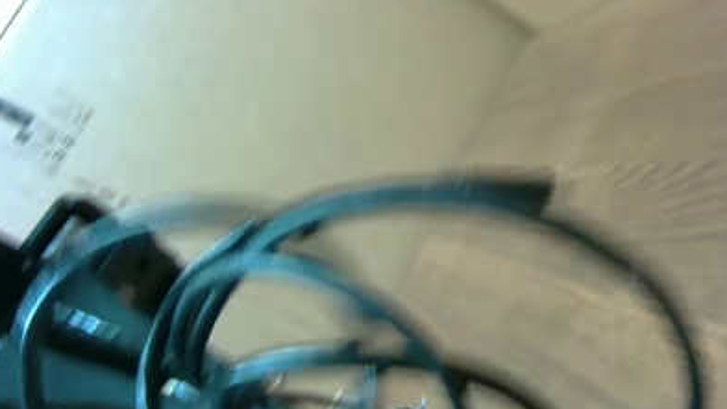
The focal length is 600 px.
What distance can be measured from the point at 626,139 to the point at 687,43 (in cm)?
10.6

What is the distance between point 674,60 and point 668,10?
0.313 feet

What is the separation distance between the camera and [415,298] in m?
0.890

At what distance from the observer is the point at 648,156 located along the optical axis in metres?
0.505

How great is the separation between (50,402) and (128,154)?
0.818m

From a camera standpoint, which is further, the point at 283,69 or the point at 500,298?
the point at 283,69

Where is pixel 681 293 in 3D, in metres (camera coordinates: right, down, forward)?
(0.221, 0.062, 0.390)

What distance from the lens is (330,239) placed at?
1005mm

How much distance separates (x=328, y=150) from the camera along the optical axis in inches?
39.38

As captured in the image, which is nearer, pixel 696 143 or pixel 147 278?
pixel 147 278

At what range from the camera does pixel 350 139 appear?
1.006m

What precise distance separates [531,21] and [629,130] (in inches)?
18.45

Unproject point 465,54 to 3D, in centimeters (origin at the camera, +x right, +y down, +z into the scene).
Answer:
(17.8, -25.9, 103.5)

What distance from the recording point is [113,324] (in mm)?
204

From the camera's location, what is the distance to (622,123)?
1.890 feet

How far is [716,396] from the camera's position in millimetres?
323

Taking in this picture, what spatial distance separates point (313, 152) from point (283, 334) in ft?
0.965

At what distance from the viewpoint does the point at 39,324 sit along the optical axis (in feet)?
0.644

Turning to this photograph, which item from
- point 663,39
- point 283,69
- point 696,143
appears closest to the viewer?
point 696,143

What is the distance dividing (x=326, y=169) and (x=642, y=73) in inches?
21.31

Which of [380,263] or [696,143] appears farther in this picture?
[380,263]

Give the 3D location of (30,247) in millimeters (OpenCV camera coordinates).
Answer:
(-118, 16, 231)

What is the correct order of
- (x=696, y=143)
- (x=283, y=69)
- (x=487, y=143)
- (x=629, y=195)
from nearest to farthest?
(x=696, y=143) < (x=629, y=195) < (x=487, y=143) < (x=283, y=69)
